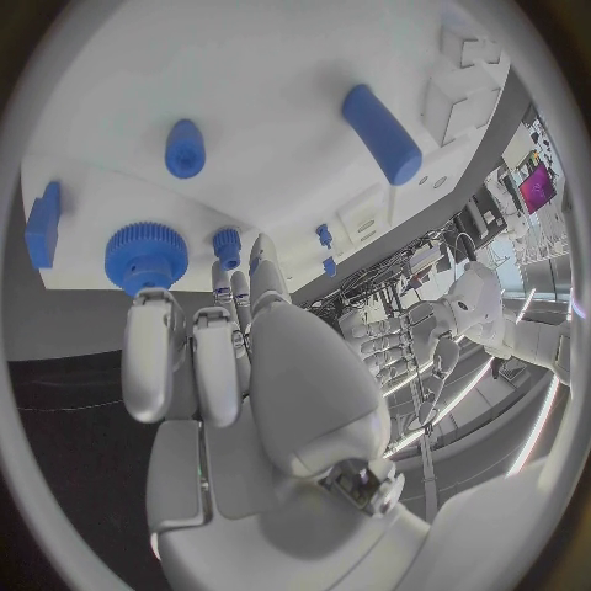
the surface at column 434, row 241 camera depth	45.6 cm.
